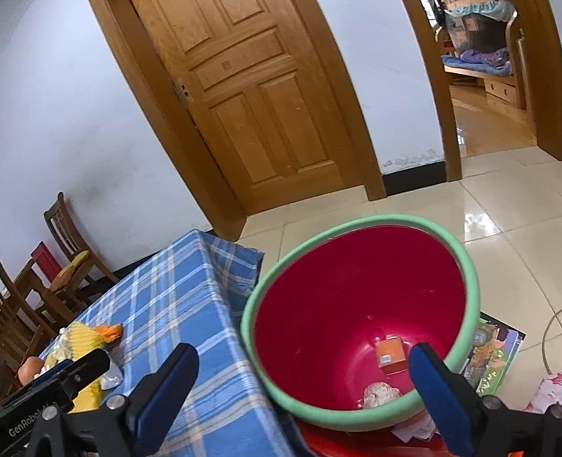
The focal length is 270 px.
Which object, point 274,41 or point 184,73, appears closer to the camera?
point 274,41

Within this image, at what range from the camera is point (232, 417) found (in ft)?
0.550

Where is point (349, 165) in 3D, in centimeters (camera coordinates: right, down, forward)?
(38.0, -36.5, 148.7)

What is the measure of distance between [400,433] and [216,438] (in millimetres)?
293

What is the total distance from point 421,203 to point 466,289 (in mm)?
1130

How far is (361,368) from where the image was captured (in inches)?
15.80

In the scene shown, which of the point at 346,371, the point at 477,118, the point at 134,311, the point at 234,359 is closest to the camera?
the point at 234,359

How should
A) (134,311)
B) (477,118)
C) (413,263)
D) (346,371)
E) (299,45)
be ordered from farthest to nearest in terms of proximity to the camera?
(477,118), (299,45), (346,371), (134,311), (413,263)

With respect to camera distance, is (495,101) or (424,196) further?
(495,101)

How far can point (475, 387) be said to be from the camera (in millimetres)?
292

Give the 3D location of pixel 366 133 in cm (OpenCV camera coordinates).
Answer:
(38.1, -44.9, 116.3)

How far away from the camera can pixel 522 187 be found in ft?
3.144

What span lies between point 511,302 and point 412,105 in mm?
925

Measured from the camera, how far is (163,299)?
14.04 inches

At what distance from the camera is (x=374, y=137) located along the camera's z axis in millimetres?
1181

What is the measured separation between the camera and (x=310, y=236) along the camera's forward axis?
4.354ft

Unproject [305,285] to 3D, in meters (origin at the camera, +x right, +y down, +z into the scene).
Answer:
(0.033, 0.075, 0.356)

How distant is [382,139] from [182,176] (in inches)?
40.88

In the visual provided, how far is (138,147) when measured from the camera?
132.9 centimetres

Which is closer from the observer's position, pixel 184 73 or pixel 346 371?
pixel 346 371

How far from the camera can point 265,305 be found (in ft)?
1.023

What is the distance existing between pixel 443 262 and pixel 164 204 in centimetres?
156.3

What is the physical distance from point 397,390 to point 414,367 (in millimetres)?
321
